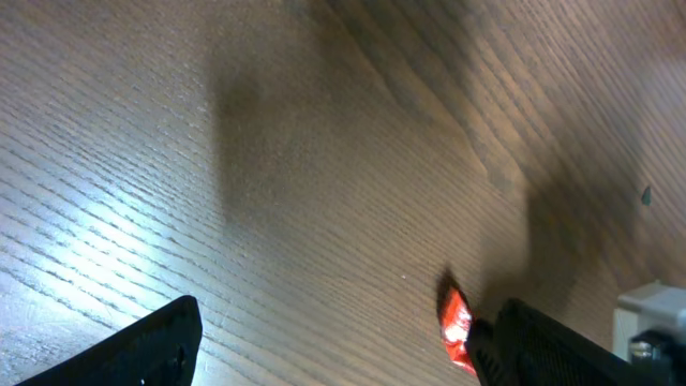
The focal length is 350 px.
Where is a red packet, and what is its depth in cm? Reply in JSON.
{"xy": [456, 316], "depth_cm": 23.9}
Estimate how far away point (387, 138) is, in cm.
20.2
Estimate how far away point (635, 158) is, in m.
0.27
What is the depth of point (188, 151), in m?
0.17
